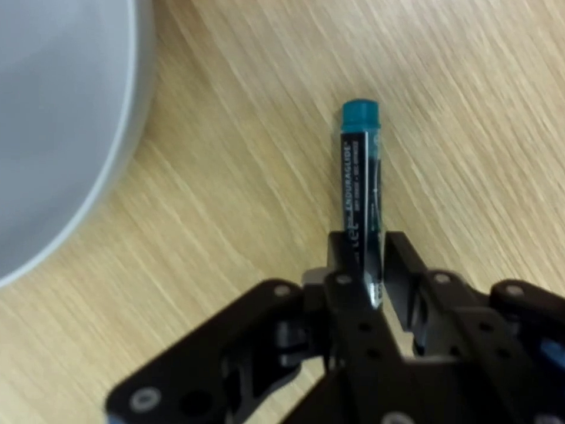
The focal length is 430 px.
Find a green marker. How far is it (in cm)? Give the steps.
Position in the image: (359, 177)
Opposite edges: (342, 204), (381, 203)
Size in the image = √((381 - 342)² + (204 - 203)²) = 39 px
Physical size ≈ 1.5 cm
Distance from the camera = focal length × physical size / size in the image = 430 × 1.5 / 39 = 16.5 cm
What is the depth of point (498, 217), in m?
0.186
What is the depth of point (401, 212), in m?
0.187
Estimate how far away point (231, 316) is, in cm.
10.8
